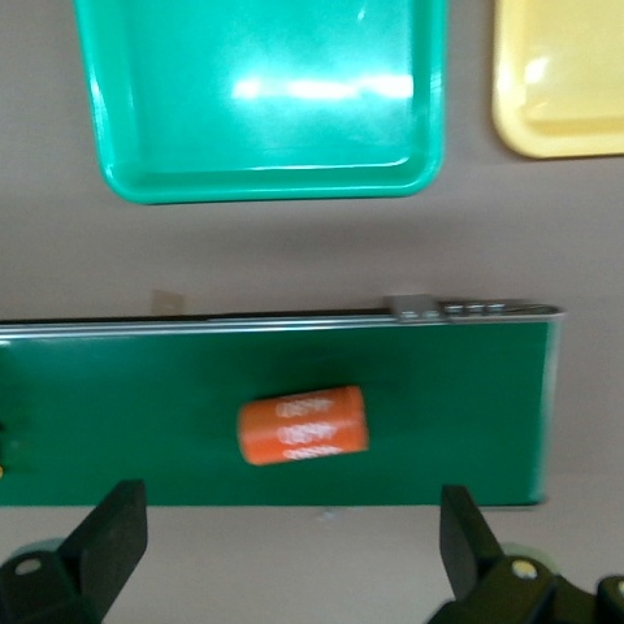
The gripper should point straight at the green tray @ column 225, row 98. How far must it move in each in-plane direction? In inches, please. Reply in plain English.
2.6 inches to the left and 7.7 inches up in the end effector's frame.
How far should the end effector advance along its axis to be level with the green tray @ column 225, row 98? In inches, please. Reply in plain English.
I'd say 9.2 inches.
